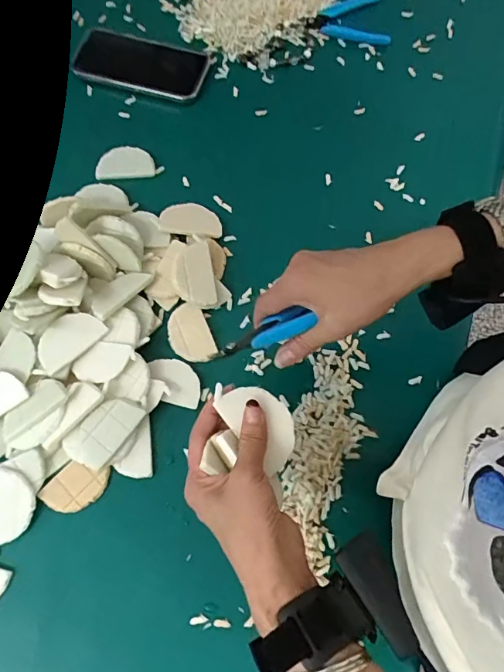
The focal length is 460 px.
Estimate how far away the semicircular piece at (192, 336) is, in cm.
47.9
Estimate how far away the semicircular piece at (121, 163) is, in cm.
55.2
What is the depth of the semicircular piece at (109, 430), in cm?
43.2
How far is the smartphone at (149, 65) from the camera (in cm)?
58.4
